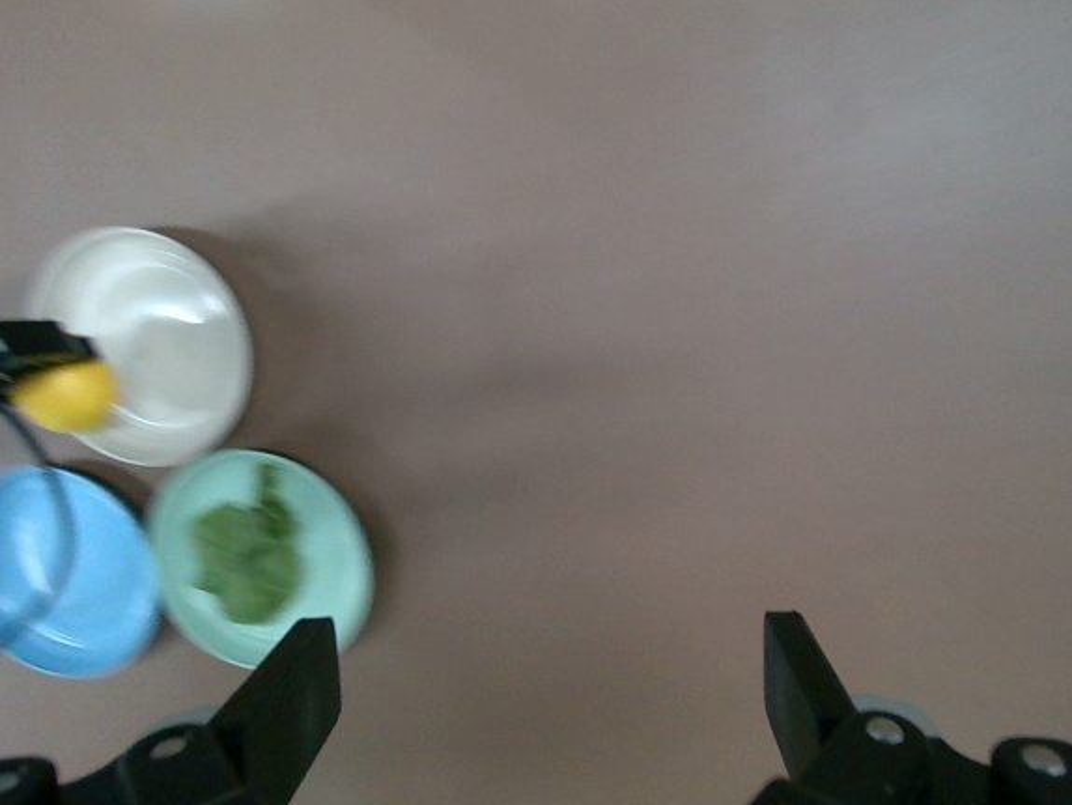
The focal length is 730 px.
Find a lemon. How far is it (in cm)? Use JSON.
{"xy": [64, 398], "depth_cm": 47.6}
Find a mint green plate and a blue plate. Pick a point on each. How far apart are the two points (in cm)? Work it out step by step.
Mint green plate: pixel (333, 551), depth ≈ 60.6 cm
Blue plate: pixel (98, 626), depth ≈ 64.5 cm
Gap across the image ≈ 24.2 cm
Depth gap = 64.5 − 60.6 = 3.9 cm
Total distance = √(gap across the image² + depth gap²) = √(24.2² + 3.9²) = 24.5 cm
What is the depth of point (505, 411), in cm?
58.1
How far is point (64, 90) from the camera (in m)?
0.59
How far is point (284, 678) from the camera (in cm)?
12.4
